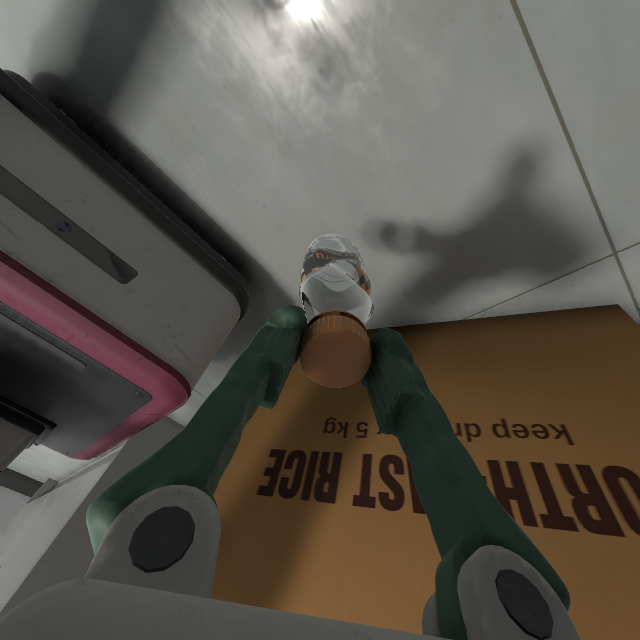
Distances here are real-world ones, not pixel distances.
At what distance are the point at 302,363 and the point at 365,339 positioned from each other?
29 mm

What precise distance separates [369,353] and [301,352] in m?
0.029

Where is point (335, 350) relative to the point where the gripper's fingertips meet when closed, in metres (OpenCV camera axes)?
(0.000, 0.001, -0.016)

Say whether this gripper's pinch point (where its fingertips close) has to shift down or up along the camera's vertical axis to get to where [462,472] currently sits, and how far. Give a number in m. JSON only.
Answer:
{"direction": "down", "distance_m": 0.029}

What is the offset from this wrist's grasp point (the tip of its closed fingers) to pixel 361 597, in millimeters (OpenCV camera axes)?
(27, 213, 96)

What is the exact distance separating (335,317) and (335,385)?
0.031 metres

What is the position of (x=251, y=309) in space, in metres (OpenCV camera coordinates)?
(-0.124, -0.019, 0.515)

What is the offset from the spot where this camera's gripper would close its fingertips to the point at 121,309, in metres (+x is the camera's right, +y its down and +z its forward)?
(-0.196, -0.022, 0.136)

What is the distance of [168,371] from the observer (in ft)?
0.904

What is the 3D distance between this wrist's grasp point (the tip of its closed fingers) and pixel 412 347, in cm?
31.9

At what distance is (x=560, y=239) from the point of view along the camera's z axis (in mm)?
340

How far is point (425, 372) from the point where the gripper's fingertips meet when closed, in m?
0.288

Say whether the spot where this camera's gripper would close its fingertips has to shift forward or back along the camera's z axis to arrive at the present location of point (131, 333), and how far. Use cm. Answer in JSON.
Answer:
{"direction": "forward", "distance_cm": 13.3}

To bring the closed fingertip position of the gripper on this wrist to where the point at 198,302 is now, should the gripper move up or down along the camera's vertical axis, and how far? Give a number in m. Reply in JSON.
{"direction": "up", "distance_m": 0.033}

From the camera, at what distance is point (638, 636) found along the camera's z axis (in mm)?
178

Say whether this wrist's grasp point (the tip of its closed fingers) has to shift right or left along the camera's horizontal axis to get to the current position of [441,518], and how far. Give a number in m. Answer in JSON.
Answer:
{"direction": "right", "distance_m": 0.025}

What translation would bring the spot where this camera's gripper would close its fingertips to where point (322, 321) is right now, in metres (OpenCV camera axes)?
(-0.006, -0.011, -0.012)

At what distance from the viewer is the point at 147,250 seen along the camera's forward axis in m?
0.319

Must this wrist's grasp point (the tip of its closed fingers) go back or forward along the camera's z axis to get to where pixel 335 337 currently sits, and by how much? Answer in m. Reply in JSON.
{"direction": "back", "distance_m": 0.019}

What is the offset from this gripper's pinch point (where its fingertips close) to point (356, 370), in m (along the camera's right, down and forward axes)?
(0.009, 0.010, -0.012)
